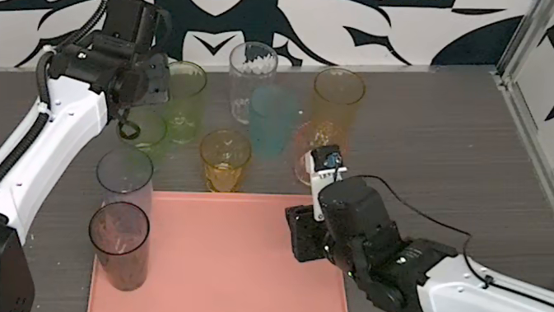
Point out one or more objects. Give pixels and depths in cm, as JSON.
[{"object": "clear tall glass", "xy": [250, 69], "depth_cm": 115.0}, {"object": "tall amber glass", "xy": [339, 90], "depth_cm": 102.8}, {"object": "short pink glass", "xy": [315, 135], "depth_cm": 106.4}, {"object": "short amber glass", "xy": [225, 156], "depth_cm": 107.6}, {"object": "teal dimpled tumbler", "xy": [273, 108], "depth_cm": 105.9}]
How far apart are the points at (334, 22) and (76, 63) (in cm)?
70.0
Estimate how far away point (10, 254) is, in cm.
51.8
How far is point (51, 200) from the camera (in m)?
0.594
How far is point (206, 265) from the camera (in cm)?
96.2
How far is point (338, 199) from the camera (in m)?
0.680
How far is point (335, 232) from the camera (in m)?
0.706
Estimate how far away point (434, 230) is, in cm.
76.5
